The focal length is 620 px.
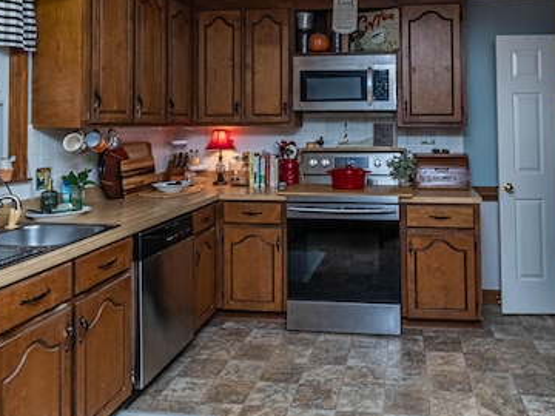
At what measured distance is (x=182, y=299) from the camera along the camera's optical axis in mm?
3397

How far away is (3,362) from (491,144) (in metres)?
3.81

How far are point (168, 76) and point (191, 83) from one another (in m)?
0.43

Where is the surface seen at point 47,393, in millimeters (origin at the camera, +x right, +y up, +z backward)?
(-781, -627, -2081)

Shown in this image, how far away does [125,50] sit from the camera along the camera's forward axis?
3358mm

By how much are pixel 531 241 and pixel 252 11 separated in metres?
2.53

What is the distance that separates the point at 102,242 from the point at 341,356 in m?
1.73

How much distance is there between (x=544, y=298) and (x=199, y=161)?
8.69 feet

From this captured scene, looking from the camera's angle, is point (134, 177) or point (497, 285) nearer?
point (134, 177)

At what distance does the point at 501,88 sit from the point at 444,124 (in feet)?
1.62

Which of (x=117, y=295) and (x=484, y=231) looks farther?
(x=484, y=231)

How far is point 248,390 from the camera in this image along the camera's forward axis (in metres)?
3.10

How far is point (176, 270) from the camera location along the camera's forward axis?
328cm

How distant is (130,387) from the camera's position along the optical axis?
2799mm

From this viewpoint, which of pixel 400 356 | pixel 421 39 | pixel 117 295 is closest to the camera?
pixel 117 295

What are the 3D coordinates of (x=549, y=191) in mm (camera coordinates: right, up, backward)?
(1862, 120, -4436)

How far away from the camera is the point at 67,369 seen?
87.0 inches

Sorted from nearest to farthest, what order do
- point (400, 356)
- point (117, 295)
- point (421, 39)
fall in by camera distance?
point (117, 295), point (400, 356), point (421, 39)

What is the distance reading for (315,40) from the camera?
436cm

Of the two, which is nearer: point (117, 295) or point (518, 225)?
point (117, 295)

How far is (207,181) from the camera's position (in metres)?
4.78

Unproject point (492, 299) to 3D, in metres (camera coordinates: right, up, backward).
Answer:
(1.55, -0.66, -4.71)

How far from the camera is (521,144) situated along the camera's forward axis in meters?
4.43
